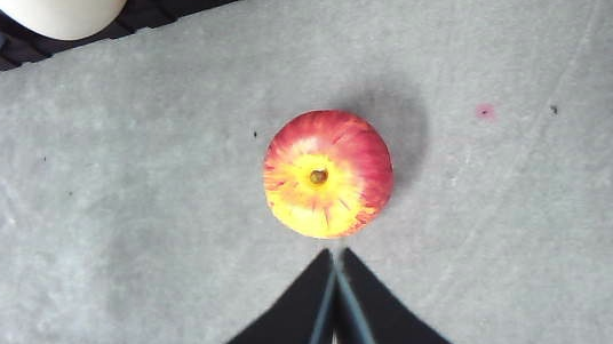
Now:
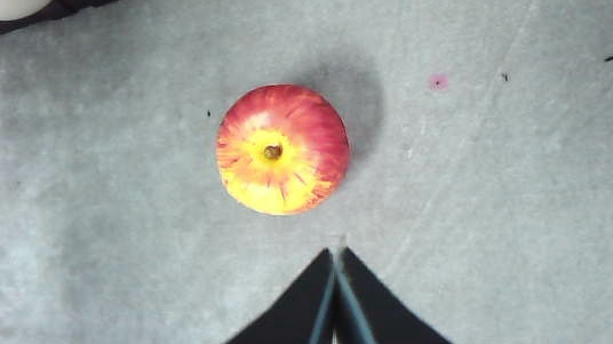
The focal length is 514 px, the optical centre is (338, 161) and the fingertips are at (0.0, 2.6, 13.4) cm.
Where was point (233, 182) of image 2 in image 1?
[279, 204]
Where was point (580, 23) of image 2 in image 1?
out of view
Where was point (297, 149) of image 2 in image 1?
[343, 174]
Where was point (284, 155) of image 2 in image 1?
[329, 180]
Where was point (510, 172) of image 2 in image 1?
[557, 205]
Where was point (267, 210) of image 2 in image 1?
[310, 233]
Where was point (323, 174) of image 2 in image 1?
[367, 200]
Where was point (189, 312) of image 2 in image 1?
[227, 328]
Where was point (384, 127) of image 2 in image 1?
[428, 154]
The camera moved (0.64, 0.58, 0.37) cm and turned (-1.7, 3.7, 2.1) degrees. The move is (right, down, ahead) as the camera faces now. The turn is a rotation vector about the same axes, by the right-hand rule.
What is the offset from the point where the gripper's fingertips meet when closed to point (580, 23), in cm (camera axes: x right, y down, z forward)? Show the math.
Same point in image 1: out of view, so can't triangulate
Depth ≈ 28.0 cm
Right of the camera = (x − centre x) × depth / focal length = (580 − 338) × 28.0 / 514 = 13.2 cm
Down from the camera = (y − centre y) × depth / focal length = (23 − 161) × 28.0 / 514 = -7.5 cm
From the fingertips = (right, down, depth) − fingertips = (13.2, -7.5, 28.0) − (0.0, 2.6, 13.4) = (13.2, -10.1, 14.6) cm
Between the fingers? no
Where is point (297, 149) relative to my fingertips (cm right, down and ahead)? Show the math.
Same point in image 1: (343, 174)
Lens distortion: small
Without the rotation = (343, 174) rotated by (1.7, -3.7, -2.1) degrees = (310, 159)
Disparity in x = 310 − 297 = 13 px
Pixels from centre = 310 − 338 = -28 px
Depth = (focal length × move right − pixels from centre × move ahead) / disparity = (514 × 0.64 − (-28) × 0.37) / 13 = (328.96 − (-10.36)) / 13 = 339.32 / 13 = 26.1 cm
Right of the camera = (x − centre x) × depth / focal length = (297 − 338) × 26.1 / 514 = -2.1 cm
Down from the camera = (y − centre y) × depth / focal length = (149 − 161) × 26.1 / 514 = -0.6 cm
From the fingertips = (right, down, depth) − fingertips = (-2.1, -0.6, 26.1) − (0.0, 2.6, 13.4) = (-2.1, -3.2, 12.7) cm
Between the fingers? no
